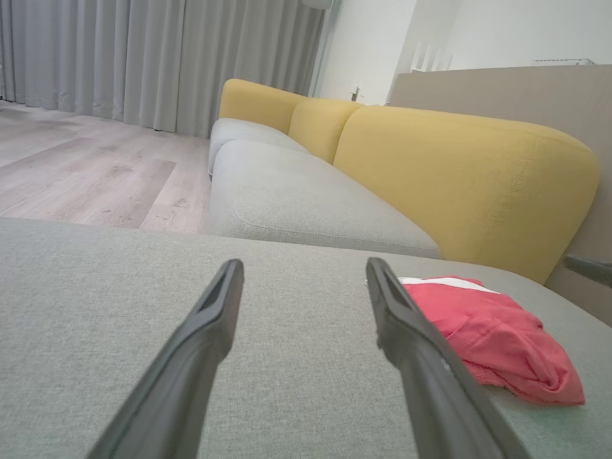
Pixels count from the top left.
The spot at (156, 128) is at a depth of 3.284 meters.
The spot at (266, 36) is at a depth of 3.245 meters.
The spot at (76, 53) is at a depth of 2.903 meters.
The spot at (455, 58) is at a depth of 1.743 meters.
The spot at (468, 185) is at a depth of 0.812 meters.
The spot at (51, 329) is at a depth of 0.217 meters.
